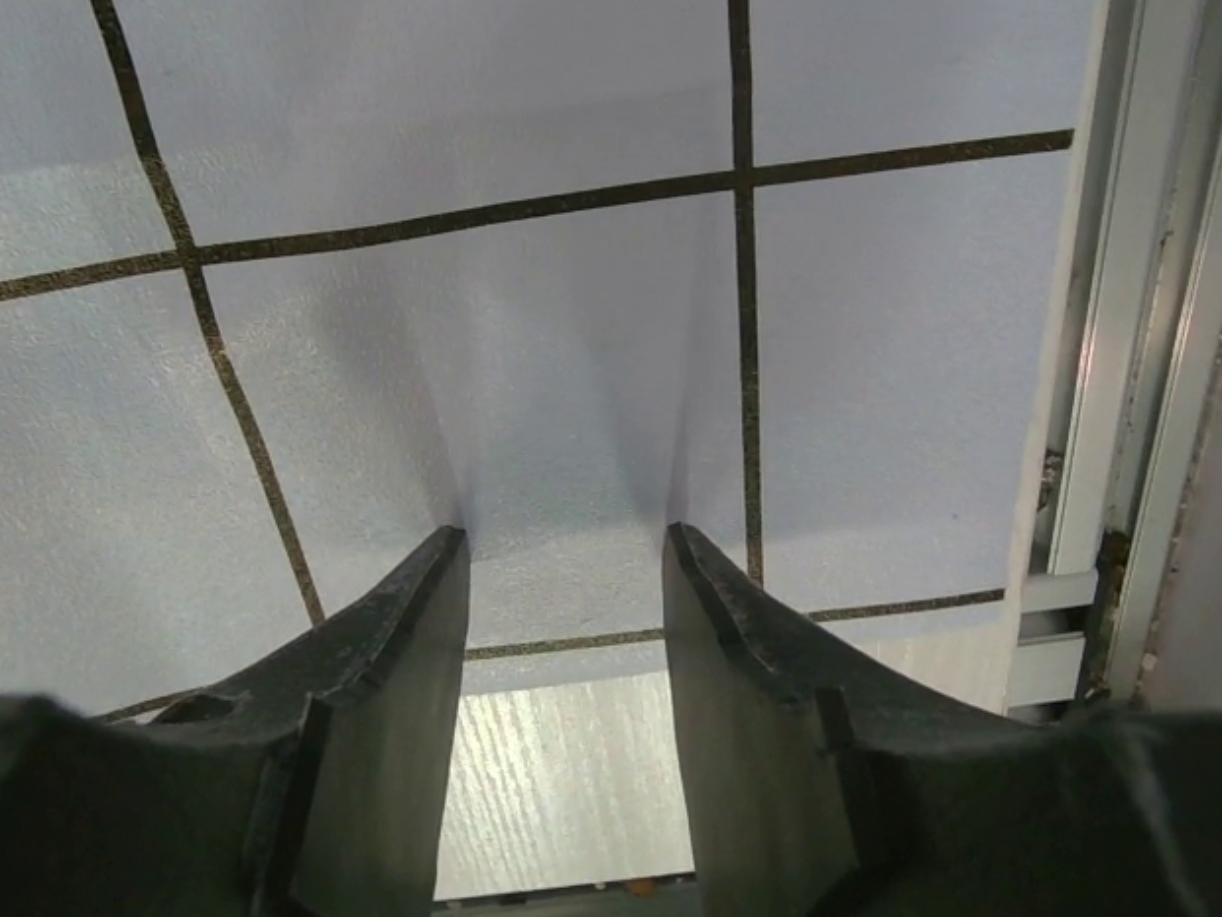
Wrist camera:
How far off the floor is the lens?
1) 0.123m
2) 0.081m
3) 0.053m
1) 0.123m
